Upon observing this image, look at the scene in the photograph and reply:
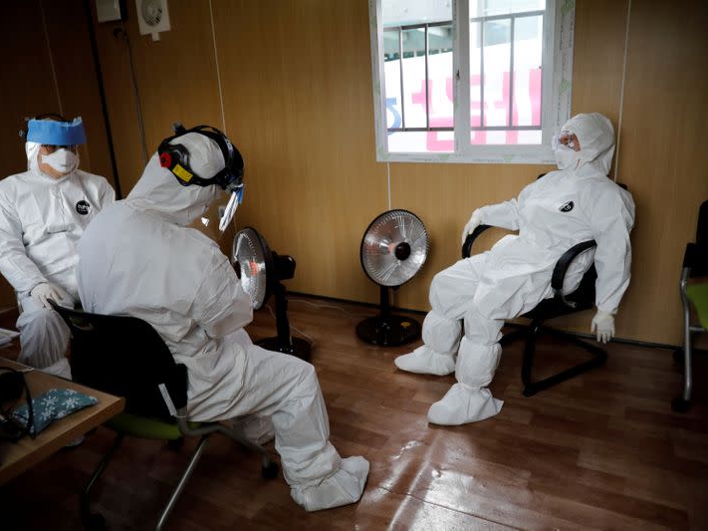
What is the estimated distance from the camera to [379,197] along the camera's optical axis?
363cm

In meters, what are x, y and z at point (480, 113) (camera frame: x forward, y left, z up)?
(3.21, -0.75, 0.90)

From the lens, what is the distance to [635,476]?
2.06m

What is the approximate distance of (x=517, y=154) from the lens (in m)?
3.09

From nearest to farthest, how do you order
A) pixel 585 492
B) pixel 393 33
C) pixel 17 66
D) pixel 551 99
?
pixel 585 492 < pixel 551 99 < pixel 393 33 < pixel 17 66

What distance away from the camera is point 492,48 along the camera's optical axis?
3092 mm

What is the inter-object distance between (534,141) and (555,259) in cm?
82

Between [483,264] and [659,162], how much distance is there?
1.02m

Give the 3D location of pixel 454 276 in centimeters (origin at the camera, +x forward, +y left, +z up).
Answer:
(280, -52, -6)

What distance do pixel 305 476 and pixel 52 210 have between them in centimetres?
177

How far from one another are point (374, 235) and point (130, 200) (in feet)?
5.22

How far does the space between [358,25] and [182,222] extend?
2.08 m

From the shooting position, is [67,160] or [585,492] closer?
[585,492]

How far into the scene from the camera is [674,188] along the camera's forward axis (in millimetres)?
2776

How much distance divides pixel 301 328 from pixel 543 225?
5.57 feet

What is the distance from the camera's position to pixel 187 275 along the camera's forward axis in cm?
165

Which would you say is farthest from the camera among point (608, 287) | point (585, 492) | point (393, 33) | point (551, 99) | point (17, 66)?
point (17, 66)

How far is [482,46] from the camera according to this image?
311 cm

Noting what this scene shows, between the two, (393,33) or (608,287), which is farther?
(393,33)

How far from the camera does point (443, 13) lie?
3.29 meters

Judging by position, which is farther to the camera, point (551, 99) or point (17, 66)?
point (17, 66)

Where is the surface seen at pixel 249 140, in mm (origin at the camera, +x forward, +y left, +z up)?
(4045, 777, 925)

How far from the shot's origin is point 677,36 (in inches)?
102
